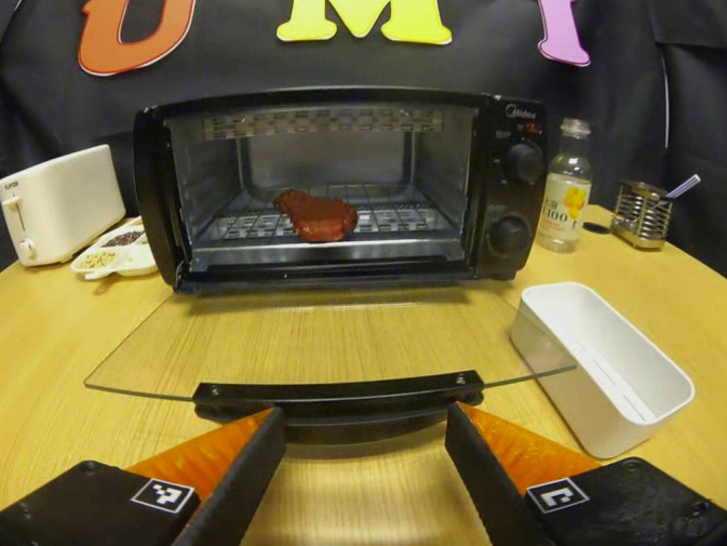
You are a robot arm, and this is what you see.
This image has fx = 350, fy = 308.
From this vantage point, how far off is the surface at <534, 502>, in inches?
2.4
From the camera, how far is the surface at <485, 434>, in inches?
4.4
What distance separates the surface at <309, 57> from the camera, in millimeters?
498
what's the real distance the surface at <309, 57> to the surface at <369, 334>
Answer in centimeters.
55.1
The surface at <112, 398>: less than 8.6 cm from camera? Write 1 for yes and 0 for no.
0
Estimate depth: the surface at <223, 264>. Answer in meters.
0.292
